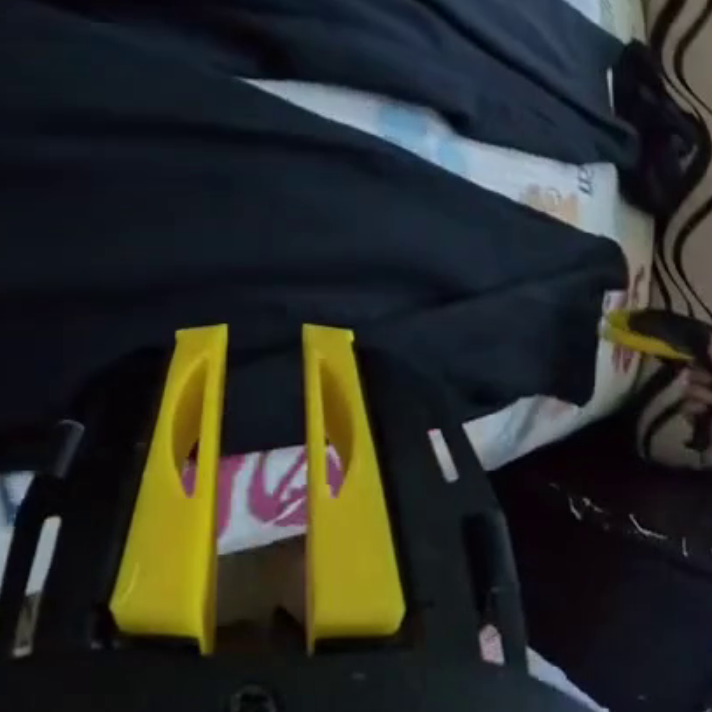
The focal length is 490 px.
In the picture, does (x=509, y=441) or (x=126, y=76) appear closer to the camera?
(x=126, y=76)

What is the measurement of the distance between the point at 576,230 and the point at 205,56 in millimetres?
458

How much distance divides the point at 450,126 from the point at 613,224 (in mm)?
470

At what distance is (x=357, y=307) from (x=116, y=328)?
16.3 centimetres

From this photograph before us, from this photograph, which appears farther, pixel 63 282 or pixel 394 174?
pixel 394 174

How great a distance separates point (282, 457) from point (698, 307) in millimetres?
969

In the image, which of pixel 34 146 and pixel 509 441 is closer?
pixel 34 146

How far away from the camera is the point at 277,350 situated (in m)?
0.29

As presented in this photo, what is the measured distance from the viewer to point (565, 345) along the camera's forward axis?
55.9 centimetres

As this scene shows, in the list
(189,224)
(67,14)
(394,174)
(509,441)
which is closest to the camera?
(67,14)

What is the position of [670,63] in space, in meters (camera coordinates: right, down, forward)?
(0.702, -0.589, 0.827)

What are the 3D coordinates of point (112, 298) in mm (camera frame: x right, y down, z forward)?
(-115, -27, 213)

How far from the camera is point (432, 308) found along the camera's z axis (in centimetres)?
38.3

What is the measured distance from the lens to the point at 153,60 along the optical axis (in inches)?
7.48

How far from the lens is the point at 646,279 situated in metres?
0.93

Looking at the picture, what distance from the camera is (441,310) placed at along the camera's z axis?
387mm

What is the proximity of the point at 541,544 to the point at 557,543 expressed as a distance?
26mm

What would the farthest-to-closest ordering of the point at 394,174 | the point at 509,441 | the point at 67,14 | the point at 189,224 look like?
the point at 509,441, the point at 394,174, the point at 189,224, the point at 67,14

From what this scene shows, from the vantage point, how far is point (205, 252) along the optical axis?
23.9 centimetres

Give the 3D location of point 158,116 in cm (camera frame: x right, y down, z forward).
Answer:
(-8.9, -11.2, 19.8)

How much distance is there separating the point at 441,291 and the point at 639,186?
1.970ft

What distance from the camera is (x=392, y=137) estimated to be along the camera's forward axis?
1.124ft

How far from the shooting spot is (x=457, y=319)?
40.1 centimetres
